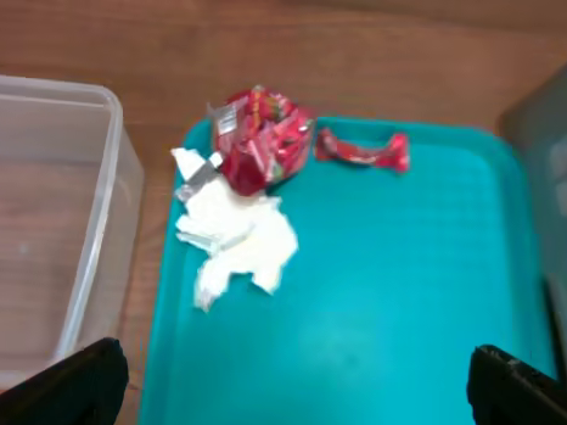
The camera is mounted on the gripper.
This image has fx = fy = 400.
1. If the robot picked up the teal tray at [329, 359], would it need to carry it left or right to reach the white napkin at [234, 225]? Return JSON.
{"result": "left"}
2. Does 0.5 meters of forward motion undershoot the crinkled red wrapper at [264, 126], in terms of where the gripper's fingertips end up? Return JSON.
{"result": false}
3. From the wrist camera's view, toward which side should the crinkled red wrapper be moved to get in line with the gripper? Return JSON.
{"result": "right"}
4. Which direction in the image, down or up, should the white napkin at [234, 225] be moved toward the teal tray at [329, 359]? Return JSON.
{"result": "down"}
5. Toward the crinkled red wrapper, does the white napkin at [234, 225] need to move up or down in the image? Return JSON.
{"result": "up"}
